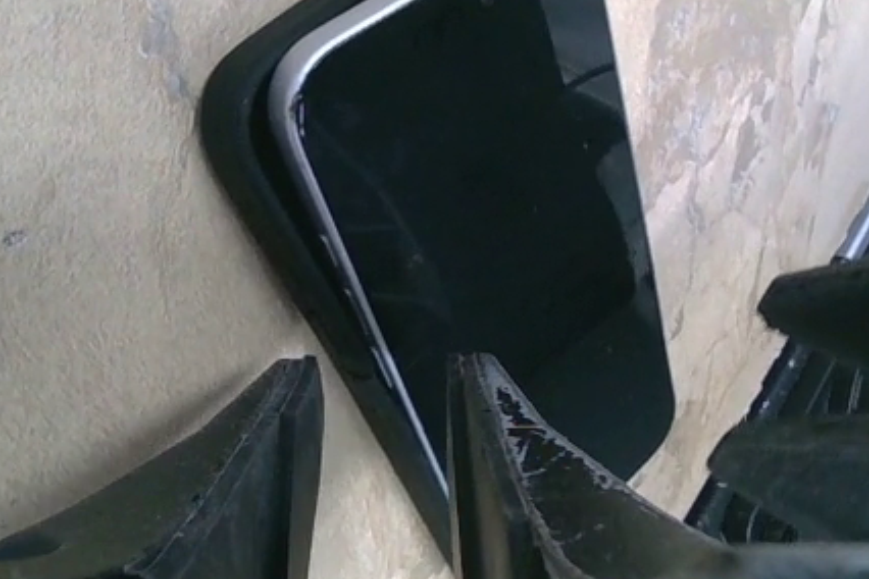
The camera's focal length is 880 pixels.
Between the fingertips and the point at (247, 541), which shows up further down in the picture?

the point at (247, 541)

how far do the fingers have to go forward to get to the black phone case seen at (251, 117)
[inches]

0.9

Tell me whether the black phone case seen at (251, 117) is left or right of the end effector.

left

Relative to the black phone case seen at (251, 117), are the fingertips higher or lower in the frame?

lower

